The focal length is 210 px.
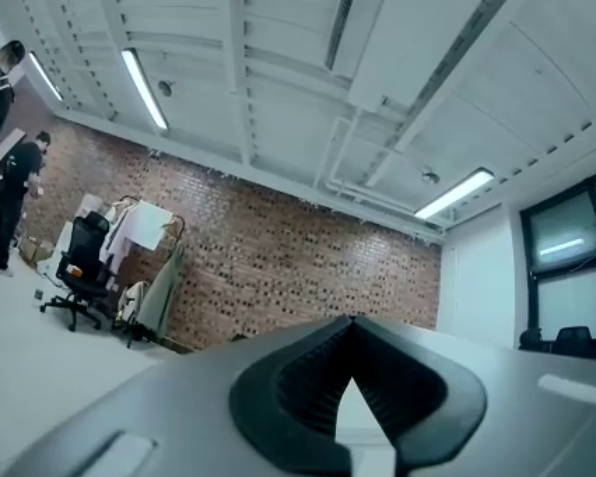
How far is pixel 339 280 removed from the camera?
2.725 meters

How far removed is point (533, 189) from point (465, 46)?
1745mm

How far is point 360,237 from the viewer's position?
2.910m

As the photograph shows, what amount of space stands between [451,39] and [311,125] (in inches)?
65.28

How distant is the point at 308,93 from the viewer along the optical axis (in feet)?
5.902

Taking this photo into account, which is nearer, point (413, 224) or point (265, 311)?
point (265, 311)

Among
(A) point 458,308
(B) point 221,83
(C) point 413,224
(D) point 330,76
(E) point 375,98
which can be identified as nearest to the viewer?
(E) point 375,98

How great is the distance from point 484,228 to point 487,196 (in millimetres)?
441

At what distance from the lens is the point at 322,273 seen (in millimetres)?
2738

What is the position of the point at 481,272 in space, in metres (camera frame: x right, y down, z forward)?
(2.235, 0.481, 1.985)

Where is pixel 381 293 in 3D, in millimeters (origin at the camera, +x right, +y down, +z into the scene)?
(1115, 774, 2711)

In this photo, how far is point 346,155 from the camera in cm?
245.9

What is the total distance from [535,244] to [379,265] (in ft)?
6.776

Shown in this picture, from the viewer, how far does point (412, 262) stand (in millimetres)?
2859

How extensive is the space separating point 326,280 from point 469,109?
8.163ft

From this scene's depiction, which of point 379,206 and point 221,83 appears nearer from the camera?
point 221,83

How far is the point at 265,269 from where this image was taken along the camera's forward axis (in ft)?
8.895

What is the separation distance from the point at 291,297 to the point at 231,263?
859 mm

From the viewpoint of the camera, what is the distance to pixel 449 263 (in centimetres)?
265.6

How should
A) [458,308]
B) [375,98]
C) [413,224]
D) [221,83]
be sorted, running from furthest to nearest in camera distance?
[413,224], [458,308], [221,83], [375,98]

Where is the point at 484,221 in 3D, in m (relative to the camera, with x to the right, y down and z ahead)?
(2.444, -0.179, 2.095)

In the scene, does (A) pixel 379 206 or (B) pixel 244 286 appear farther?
(A) pixel 379 206

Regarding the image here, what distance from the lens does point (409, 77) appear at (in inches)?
40.66
